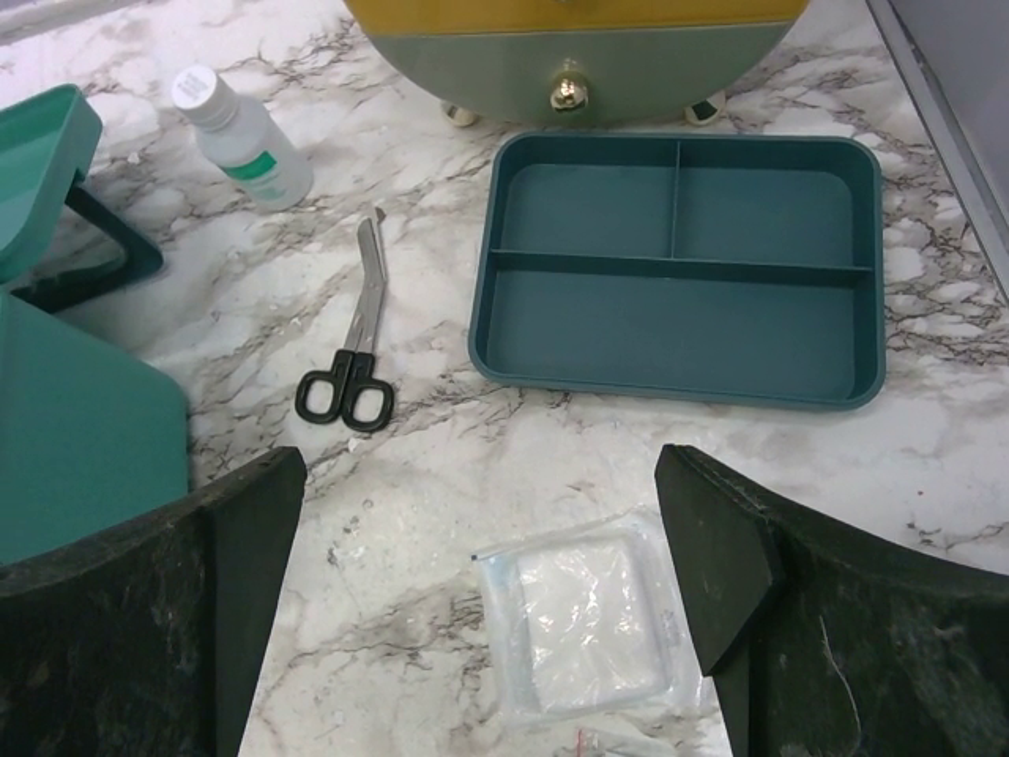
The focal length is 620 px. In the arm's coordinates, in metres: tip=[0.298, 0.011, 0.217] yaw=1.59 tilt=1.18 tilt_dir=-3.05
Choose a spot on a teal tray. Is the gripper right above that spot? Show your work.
Teal tray: at (705, 268)
Where the gripper would land: (553, 518)
Error right in the picture ≈ 0.092 m
Error up in the picture ≈ 0.133 m
Picture right, in the arm's axes = (cos(yaw), sin(yaw)) = (cos(1.59), sin(1.59)) = (-0.019, 1.000)
Picture up, in the arm's axes = (-sin(yaw), cos(yaw)) = (-1.000, -0.019)
Move = error right · picture right + error up · picture up = 0.092 · (-0.019, 1.000) + 0.133 · (-1.000, -0.019) = (-0.135, 0.089) m
Target = tip + move = (0.298, 0.011) + (-0.135, 0.089) = (0.163, 0.100) m
Length of the move = √((-0.135)² + 0.089²) = 0.162 m
Lined up (within 0.02 m)? 0.162 ≥ 0.02, so no
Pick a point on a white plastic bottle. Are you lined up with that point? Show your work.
White plastic bottle: at (240, 137)
Where the gripper would land: (553, 518)
Error right in the picture ≈ -0.167 m
Error up in the picture ≈ 0.211 m
Picture right, in the arm's axes = (cos(yaw), sin(yaw)) = (cos(1.59), sin(1.59)) = (-0.019, 1.000)
Picture up, in the arm's axes = (-sin(yaw), cos(yaw)) = (-1.000, -0.019)
Move = error right · picture right + error up · picture up = -0.167 · (-0.019, 1.000) + 0.211 · (-1.000, -0.019) = (-0.208, -0.171) m
Target = tip + move = (0.298, 0.011) + (-0.208, -0.171) = (0.090, -0.160) m
Length of the move = √((-0.208)² + (-0.171)²) = 0.269 m
Lined up (within 0.02 m)? 0.269 ≥ 0.02, so no
